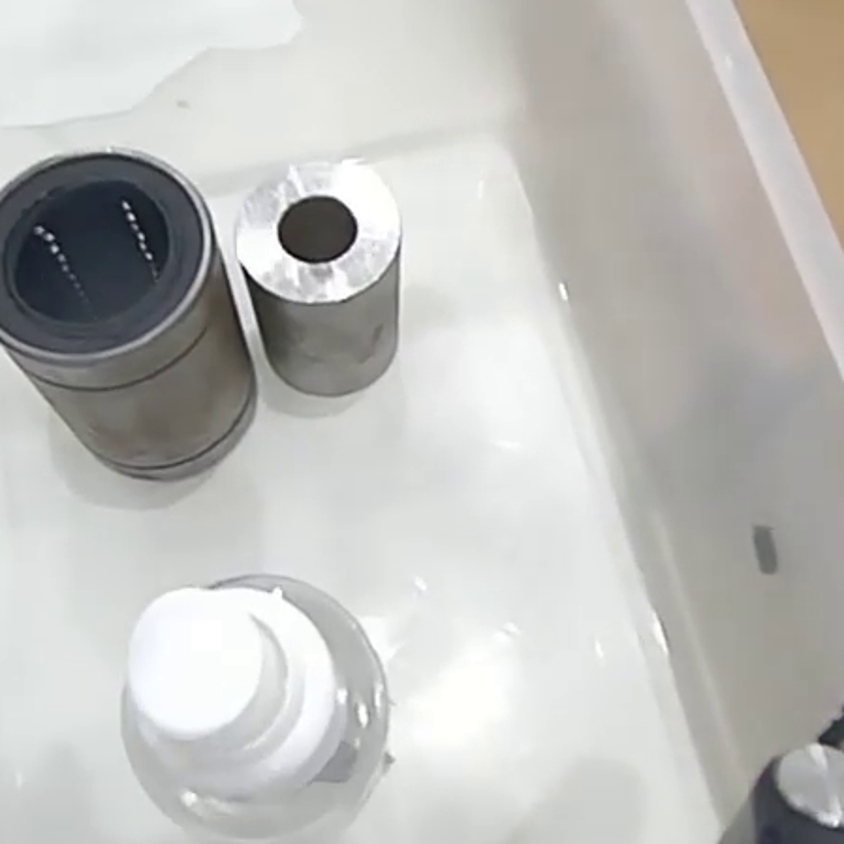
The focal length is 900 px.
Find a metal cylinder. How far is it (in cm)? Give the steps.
Pixel: (96, 273)
Edge pixels: (23, 173), (235, 441)
Span in the image = sqrt((235 - 23)**2 + (441 - 173)**2) = 342 px
Physical span ~ 7.8 cm
Depth = focal length * physical span / span in the image = 900 * 7.8 / 342 = 20.5 cm
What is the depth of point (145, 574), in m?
0.235
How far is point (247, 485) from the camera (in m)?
0.241
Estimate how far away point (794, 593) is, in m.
0.167
